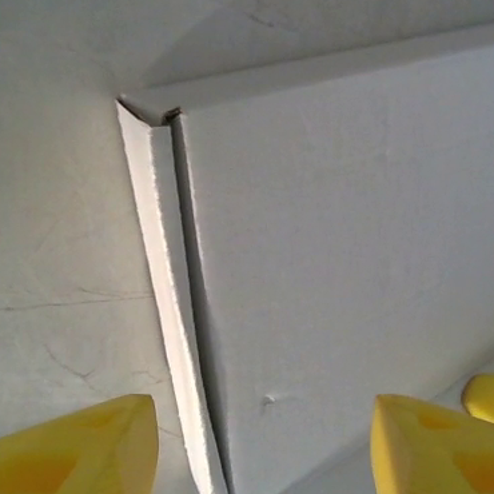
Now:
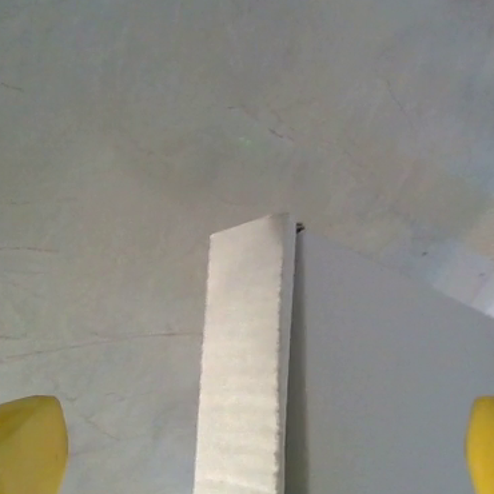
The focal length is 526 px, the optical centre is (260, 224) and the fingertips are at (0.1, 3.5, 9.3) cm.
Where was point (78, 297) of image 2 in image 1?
[38, 238]
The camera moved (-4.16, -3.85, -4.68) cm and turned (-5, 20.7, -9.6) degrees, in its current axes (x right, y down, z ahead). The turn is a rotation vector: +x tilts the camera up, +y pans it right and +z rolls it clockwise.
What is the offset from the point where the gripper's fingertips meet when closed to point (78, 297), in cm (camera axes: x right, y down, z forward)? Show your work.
Match in image 1: (38, 238)
Lens distortion: small
Without the rotation = (38, 238) rotated by (5, -20.7, 9.6) degrees = (-236, 123)
Disparity in x = -236 - 78 = -314 px
Pixels from centre = -236 - 260 = -496 px
Depth = (focal length · move right - pixels from centre · move ahead) / disparity = (526 · (-4.16) - (-496) · (-4.68)) / (-314) = (-2188.16 - 2321.28) / (-314) = -4509.44 / (-314) = 14.4 cm
Right of the camera = (x - centre x) · depth / focal length = (78 - 260) · 14.4 / 526 = -5.0 cm
Down from the camera = (y - centre y) · depth / focal length = (297 - 224) · 14.4 / 526 = 2.0 cm
Offset = (right, down, depth) - fingertips = (-5.0, 2.0, 14.4) - (0.1, 3.5, 9.3) = (-5.1, -1.5, 5.1) cm
Would the fingertips close on that exact spot? no
